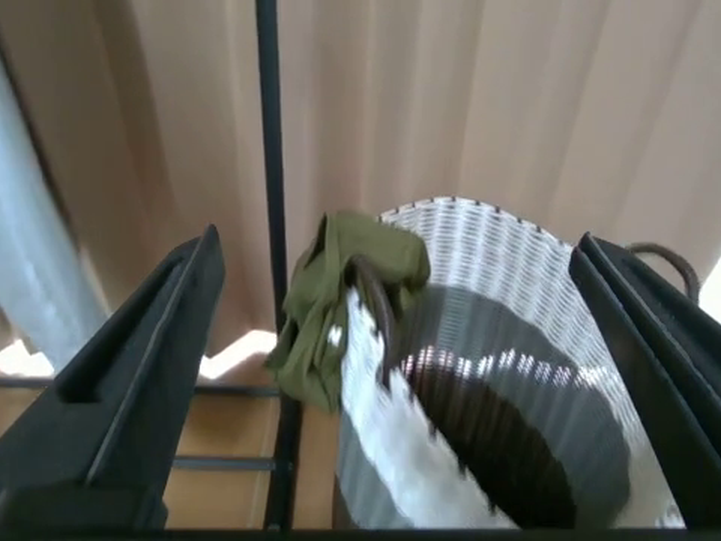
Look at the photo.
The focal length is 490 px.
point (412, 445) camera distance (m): 0.388
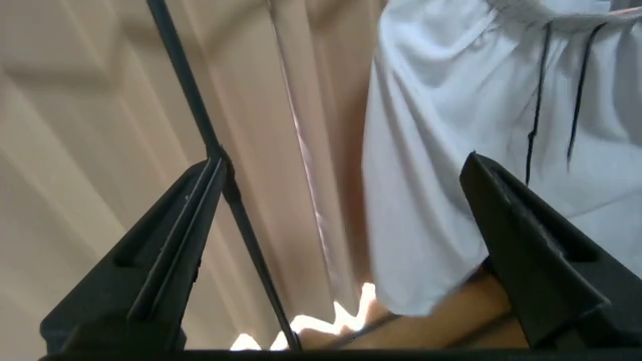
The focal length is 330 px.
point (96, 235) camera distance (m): 0.666
